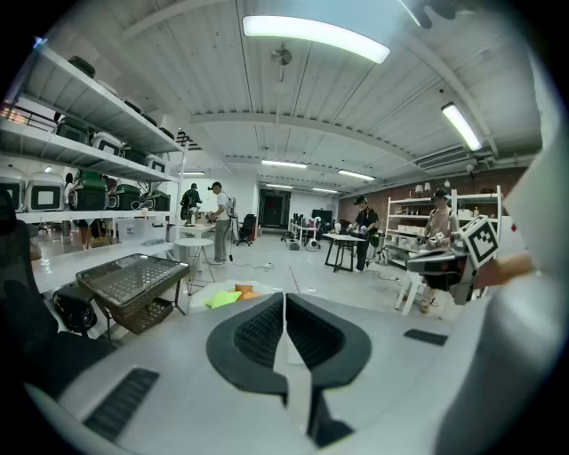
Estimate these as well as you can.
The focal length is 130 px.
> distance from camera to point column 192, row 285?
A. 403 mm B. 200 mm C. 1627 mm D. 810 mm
C. 1627 mm
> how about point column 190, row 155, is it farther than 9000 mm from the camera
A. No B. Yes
A. No
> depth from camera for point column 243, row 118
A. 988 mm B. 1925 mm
B. 1925 mm
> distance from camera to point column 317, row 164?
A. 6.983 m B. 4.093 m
B. 4.093 m
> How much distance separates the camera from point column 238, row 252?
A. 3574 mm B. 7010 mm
A. 3574 mm
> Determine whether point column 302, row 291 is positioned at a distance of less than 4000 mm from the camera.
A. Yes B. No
A. Yes
